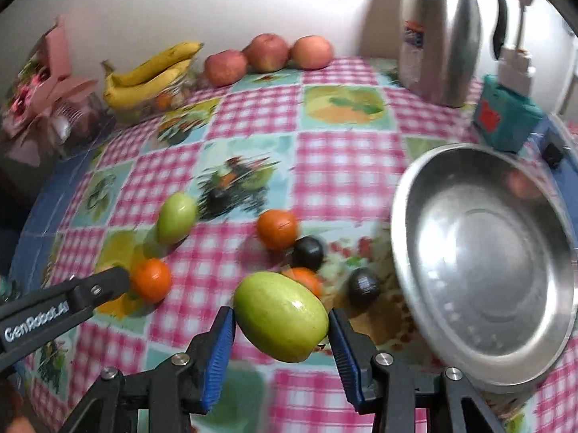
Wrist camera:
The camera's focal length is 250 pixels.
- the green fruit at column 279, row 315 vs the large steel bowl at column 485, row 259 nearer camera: The green fruit.
